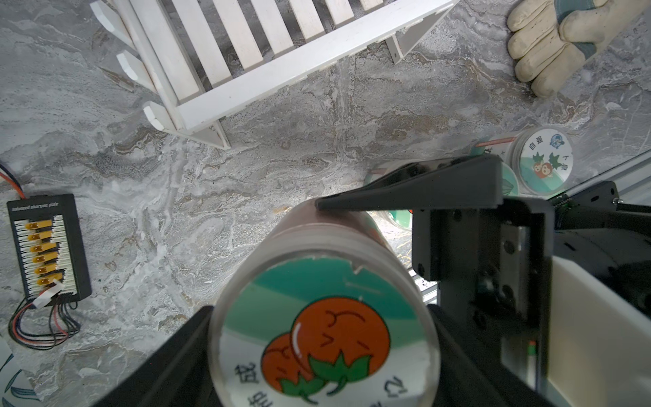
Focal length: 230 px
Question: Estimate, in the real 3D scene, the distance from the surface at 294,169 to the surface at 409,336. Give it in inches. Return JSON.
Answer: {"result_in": 11.3}

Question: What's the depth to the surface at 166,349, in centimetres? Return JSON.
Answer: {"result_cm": 6.9}

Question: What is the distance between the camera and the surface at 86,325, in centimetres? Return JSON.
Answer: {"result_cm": 33.0}

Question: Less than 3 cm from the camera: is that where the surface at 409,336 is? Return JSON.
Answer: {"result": false}

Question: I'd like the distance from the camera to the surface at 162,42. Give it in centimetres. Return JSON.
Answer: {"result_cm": 19.9}

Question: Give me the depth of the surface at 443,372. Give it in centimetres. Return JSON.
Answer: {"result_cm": 7.9}

